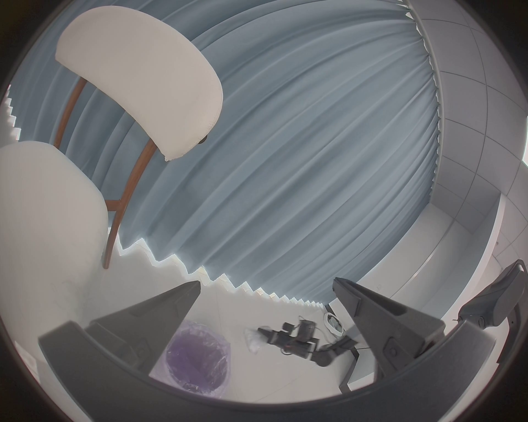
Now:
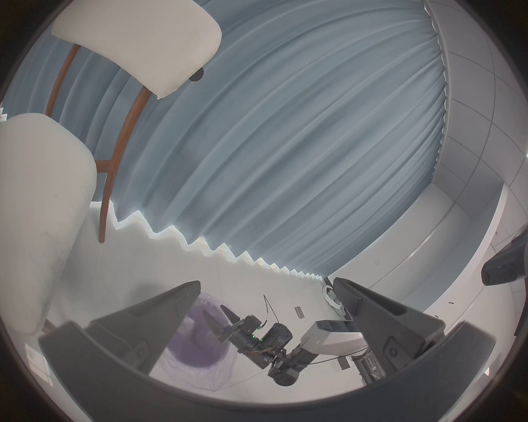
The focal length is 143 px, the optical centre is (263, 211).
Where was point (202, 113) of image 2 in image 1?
[206, 153]
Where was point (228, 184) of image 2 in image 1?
[229, 219]
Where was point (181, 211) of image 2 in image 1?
[183, 241]
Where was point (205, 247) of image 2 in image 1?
[206, 276]
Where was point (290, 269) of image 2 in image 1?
[290, 298]
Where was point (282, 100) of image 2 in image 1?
[281, 142]
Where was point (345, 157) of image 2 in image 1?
[342, 190]
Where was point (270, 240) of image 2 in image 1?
[270, 270]
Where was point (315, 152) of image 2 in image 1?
[312, 188]
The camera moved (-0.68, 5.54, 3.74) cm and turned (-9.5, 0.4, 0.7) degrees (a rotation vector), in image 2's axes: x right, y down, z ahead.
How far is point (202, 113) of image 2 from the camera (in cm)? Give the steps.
In image 1: (206, 153)
Lens distortion: too large to triangulate
Depth by eye ≈ 46.3 cm
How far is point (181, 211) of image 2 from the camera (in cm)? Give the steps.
In image 1: (183, 241)
Lens distortion: too large to triangulate
Depth by eye ≈ 70.6 cm
